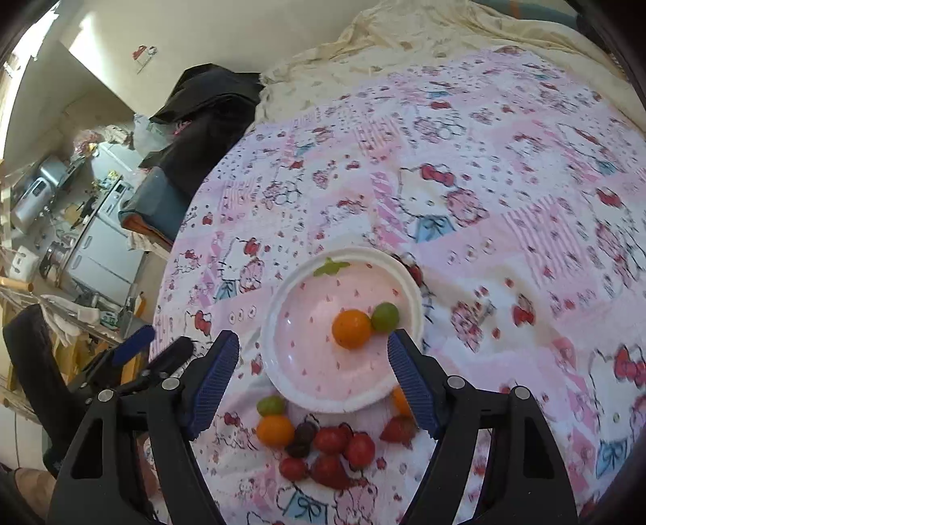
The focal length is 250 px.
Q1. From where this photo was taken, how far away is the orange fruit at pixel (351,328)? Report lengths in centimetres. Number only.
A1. 24.7

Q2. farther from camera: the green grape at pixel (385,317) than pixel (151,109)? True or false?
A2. False.

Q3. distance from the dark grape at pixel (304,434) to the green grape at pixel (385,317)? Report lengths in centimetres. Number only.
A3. 15.4

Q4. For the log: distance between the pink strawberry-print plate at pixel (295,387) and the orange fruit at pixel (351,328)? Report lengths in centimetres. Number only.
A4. 9.5

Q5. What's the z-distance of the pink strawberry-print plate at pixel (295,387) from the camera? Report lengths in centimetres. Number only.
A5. 25.7

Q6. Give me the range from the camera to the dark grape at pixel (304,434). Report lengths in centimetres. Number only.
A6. 22.4

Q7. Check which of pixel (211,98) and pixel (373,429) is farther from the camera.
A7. pixel (211,98)

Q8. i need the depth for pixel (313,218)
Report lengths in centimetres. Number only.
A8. 38.8

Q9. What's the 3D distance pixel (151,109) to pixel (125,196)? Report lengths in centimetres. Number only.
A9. 155.1

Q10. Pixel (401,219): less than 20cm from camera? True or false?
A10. False.

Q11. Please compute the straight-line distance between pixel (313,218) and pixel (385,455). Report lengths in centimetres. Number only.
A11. 33.7

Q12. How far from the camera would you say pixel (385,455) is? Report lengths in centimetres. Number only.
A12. 18.0

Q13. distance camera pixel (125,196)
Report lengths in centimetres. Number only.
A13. 218.8

